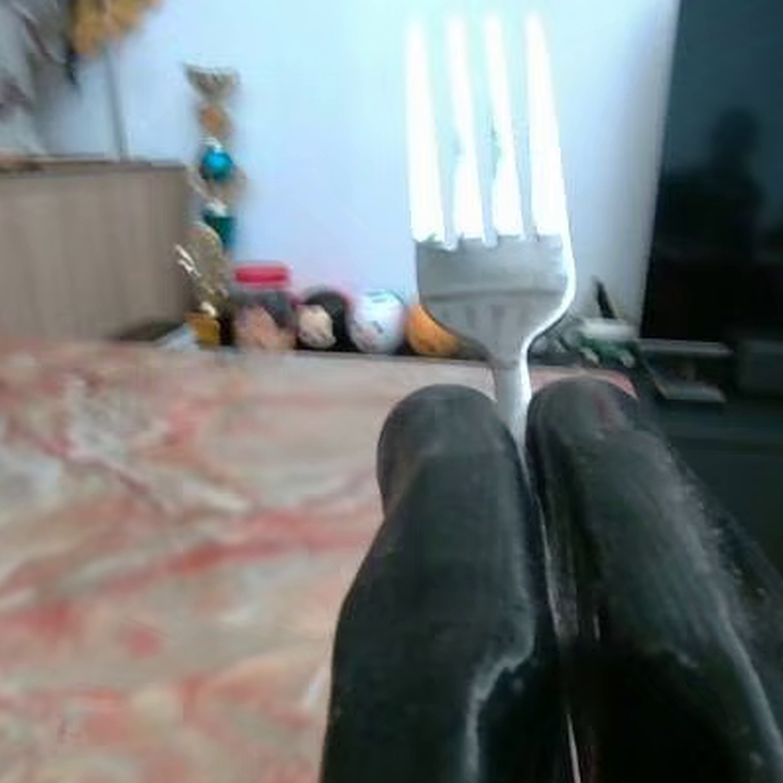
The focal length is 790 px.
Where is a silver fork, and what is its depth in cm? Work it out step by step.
Pixel: (484, 152)
Endpoints: (413, 236), (567, 220)
Size in the image = sqrt((567 - 413)^2 + (236 - 220)^2) = 155 px
Real size: about 2.3 cm
Depth = focal length * real size / size in the image = 790 * 2.3 / 155 = 11.7 cm
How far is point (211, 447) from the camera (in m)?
0.596
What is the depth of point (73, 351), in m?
0.840
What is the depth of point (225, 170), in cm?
139.3
